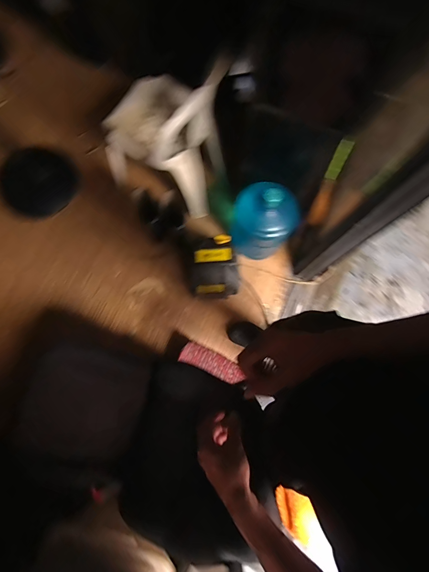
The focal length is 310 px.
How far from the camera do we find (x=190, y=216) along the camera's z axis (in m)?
1.48

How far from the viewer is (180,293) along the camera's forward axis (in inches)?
57.66

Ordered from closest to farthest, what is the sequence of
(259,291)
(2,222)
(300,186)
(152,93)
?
(152,93)
(300,186)
(259,291)
(2,222)

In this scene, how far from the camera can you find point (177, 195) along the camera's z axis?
1.34m

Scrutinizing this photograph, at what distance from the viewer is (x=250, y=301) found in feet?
4.78

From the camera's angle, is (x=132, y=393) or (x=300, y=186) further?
(x=300, y=186)

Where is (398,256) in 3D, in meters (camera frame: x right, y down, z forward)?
(0.933, -0.152, 1.585)

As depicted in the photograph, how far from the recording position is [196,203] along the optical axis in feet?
4.61

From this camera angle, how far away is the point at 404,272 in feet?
5.20

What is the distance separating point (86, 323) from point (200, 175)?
0.85 meters

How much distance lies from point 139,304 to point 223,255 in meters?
0.49

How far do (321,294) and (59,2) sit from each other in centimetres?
186.9

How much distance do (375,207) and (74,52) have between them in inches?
68.43

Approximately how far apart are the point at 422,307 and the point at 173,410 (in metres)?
1.30

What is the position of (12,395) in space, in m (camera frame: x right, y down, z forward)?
(-0.765, 0.415, 1.180)

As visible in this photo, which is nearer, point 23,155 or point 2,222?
point 23,155

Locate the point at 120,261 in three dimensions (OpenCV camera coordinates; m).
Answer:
(-0.471, -0.124, 1.567)

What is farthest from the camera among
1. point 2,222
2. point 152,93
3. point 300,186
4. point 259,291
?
point 2,222

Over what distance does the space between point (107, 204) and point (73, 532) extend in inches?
53.32

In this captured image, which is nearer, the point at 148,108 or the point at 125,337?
the point at 148,108

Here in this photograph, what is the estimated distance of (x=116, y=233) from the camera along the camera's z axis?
1.62 m

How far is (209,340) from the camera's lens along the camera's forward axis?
1.46 m

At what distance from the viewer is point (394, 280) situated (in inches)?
62.08
